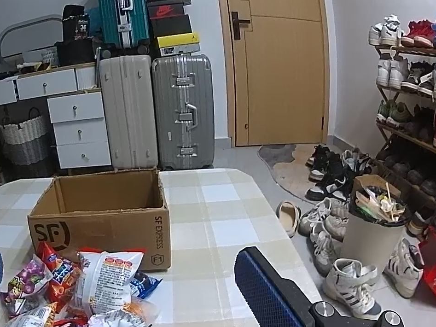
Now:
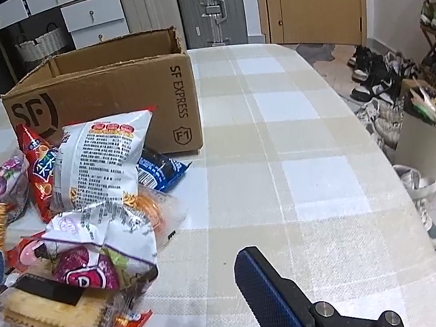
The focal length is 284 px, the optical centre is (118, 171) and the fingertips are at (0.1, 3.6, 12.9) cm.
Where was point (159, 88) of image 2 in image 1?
[145, 228]
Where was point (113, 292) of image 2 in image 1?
out of view
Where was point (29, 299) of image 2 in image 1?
out of view
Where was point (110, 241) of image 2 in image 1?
out of view
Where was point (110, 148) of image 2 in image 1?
[117, 275]
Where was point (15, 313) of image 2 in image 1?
out of view
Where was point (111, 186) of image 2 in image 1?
[116, 298]
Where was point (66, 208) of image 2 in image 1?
[84, 308]
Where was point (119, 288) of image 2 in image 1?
out of view
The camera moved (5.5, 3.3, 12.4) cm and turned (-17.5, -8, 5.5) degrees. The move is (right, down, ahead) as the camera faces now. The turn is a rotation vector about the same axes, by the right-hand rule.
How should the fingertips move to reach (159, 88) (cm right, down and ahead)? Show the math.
Match in image 1: (145, 228)
Lens distortion: too large to triangulate
Estimated depth ≈ 25.2 cm
Right of the camera ≈ 3.8 cm
Down from the camera ≈ -7.7 cm
From the fingertips = (right, down, depth) − fingertips = (3.8, -7.7, 25.2) − (0.1, 3.6, 12.9) = (3.7, -11.3, 12.3) cm
Between the fingers? no
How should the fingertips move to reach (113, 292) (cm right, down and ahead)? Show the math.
Match in image 1: out of view, so can't triangulate
Estimated depth ≈ 16.0 cm
Right of the camera ≈ -0.3 cm
Down from the camera ≈ 7.2 cm
From the fingertips = (right, down, depth) − fingertips = (-0.3, 7.2, 16.0) − (0.1, 3.6, 12.9) = (-0.4, 3.6, 3.1) cm
Between the fingers? no
